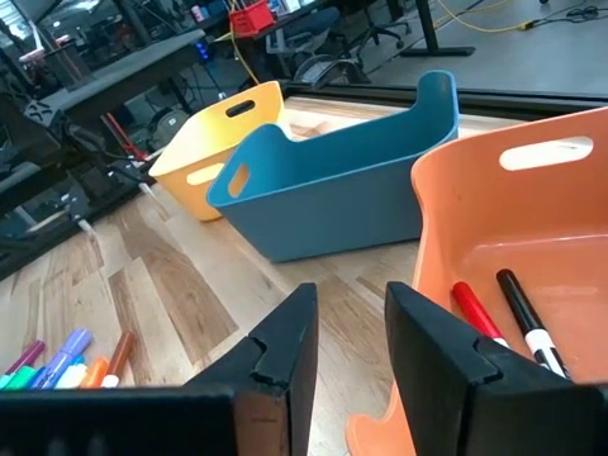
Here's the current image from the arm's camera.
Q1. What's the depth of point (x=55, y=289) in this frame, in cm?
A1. About 52.4 centimeters.

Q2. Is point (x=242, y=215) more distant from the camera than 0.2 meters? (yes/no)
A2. Yes.

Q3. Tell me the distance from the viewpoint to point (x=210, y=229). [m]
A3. About 0.473 meters.

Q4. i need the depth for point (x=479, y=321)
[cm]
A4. About 22.3 centimeters.

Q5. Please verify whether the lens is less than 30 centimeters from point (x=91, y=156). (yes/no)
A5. No.

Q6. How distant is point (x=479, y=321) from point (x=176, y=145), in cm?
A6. About 43.4 centimeters.

